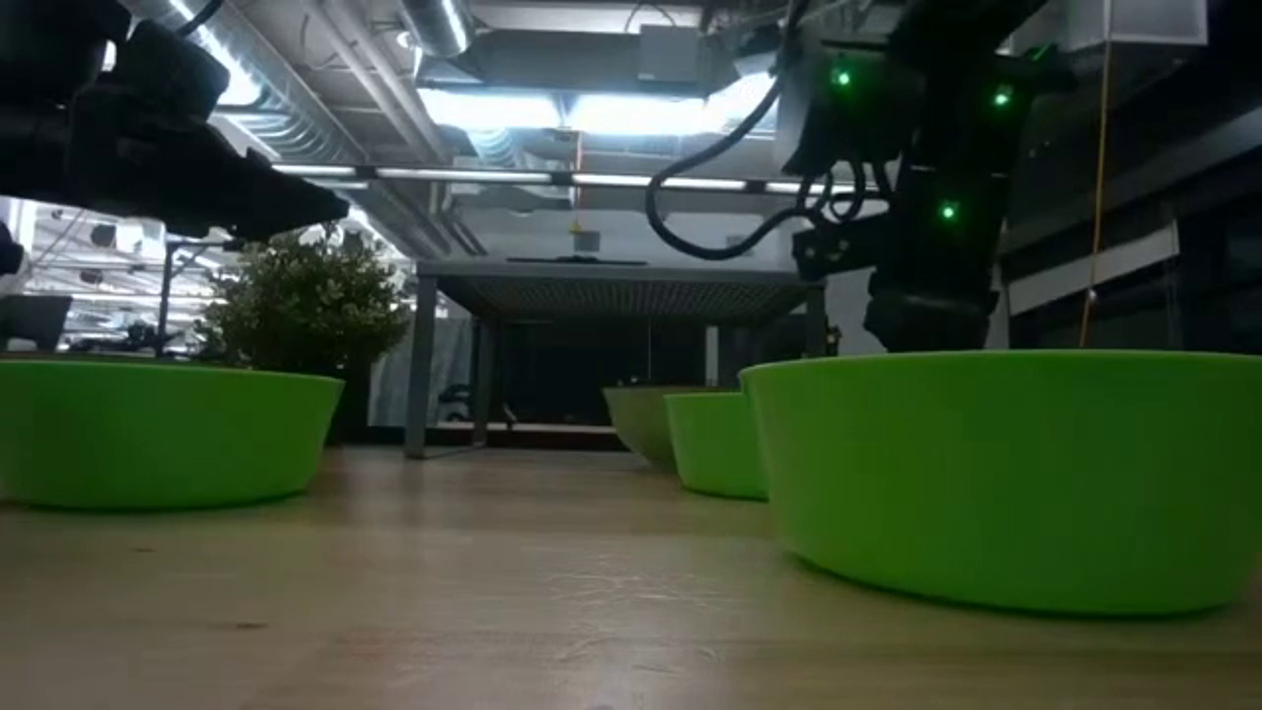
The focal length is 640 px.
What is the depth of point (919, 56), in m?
0.353
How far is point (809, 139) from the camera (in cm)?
33.9
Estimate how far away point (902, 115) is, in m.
0.329
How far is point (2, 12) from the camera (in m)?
0.363
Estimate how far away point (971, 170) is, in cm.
34.6
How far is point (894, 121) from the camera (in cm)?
33.1
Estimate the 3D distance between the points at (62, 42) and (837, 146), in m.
0.450
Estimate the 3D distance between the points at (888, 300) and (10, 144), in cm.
48.1
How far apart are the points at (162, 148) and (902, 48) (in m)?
0.401
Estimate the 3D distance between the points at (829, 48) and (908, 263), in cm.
12.4
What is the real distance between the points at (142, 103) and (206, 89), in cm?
9.6
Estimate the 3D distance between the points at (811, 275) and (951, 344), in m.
0.107
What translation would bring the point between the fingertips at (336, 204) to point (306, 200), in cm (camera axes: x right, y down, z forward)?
-0.8, 0.3, -2.1
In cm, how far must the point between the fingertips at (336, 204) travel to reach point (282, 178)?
3.4
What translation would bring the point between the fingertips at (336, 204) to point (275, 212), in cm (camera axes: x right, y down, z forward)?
-2.4, 1.1, -2.7
